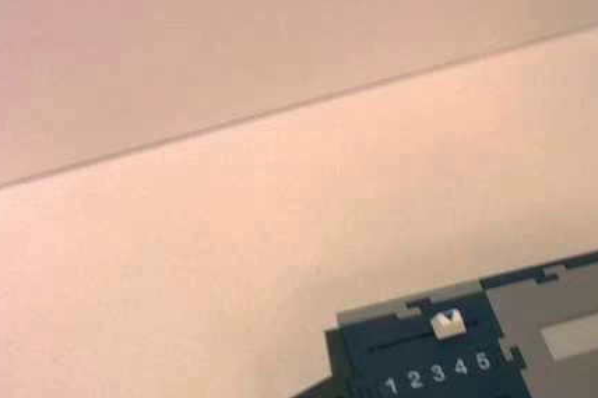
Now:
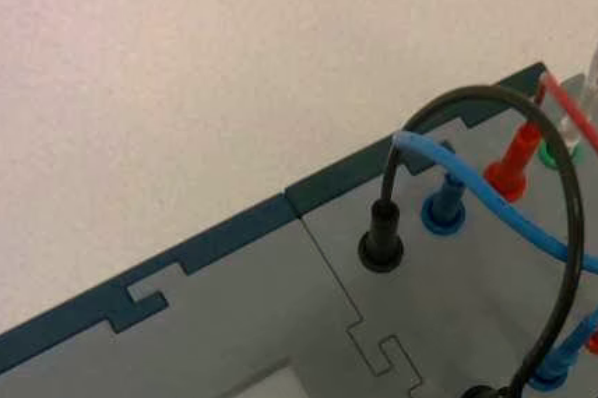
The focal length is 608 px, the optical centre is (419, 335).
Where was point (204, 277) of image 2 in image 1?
[573, 272]
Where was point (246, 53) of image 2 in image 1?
[555, 206]
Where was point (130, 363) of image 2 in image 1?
[542, 295]
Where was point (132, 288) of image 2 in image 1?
[544, 269]
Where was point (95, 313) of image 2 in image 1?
[529, 275]
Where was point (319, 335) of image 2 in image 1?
out of view
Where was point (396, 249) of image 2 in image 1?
out of view
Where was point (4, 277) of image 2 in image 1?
[431, 280]
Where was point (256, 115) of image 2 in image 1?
[558, 233]
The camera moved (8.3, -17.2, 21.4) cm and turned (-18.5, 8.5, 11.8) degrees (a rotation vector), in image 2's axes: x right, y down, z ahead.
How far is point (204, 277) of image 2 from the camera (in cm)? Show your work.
Match in image 1: (573, 272)
Lens distortion: small
Corrected for the turn = (573, 272) rotated by (18.5, -8.5, -11.8) degrees = (452, 40)
Parallax in x = 452 - 204 = 248 px
Pixels from centre = 452 - 419 = 33 px
Depth = (focal length * move right - pixels from centre * move ahead) / parallax = (608 * 8.3 - 33 * 21.4) / 248 = (5046.4 - 706.2) / 248 = 4340.2 / 248 = 17.5 cm
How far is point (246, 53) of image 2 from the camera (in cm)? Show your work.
Match in image 1: (555, 206)
Lens distortion: small
Corrected for the turn = (555, 206) rotated by (18.5, -8.5, -11.8) degrees = (420, -37)
Parallax in x = 420 - 246 = 174 px
Pixels from centre = 420 - 419 = 1 px
Depth = (focal length * move right - pixels from centre * move ahead) / parallax = (608 * 8.3 - 1 * 21.4) / 174 = (5046.4 - 21.4) / 174 = 5025 / 174 = 28.9 cm
